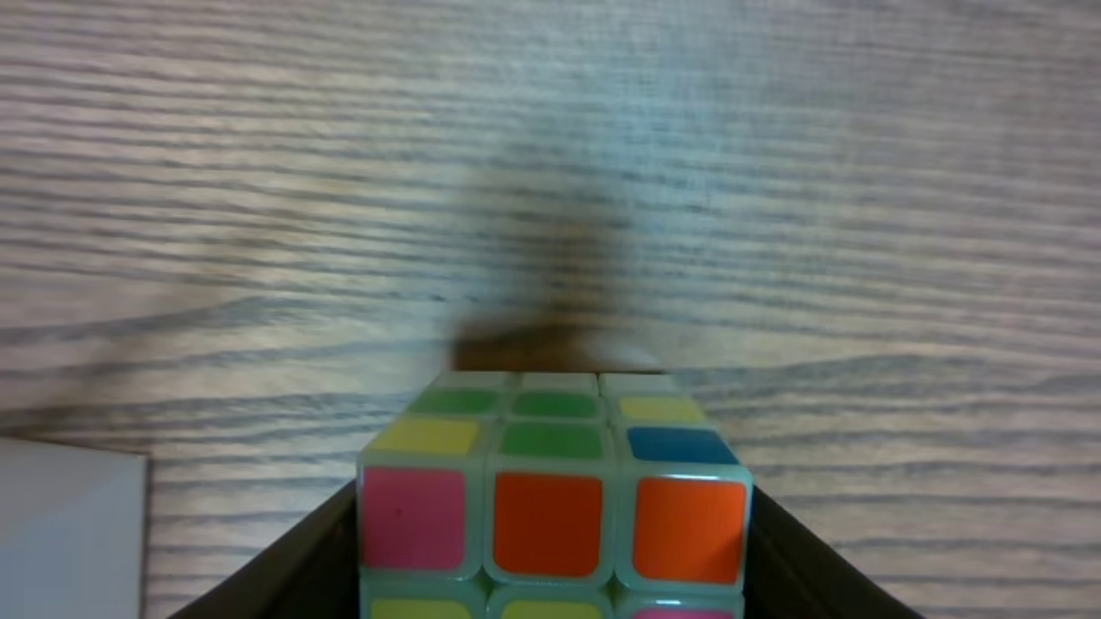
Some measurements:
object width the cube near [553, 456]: 0.018 m.
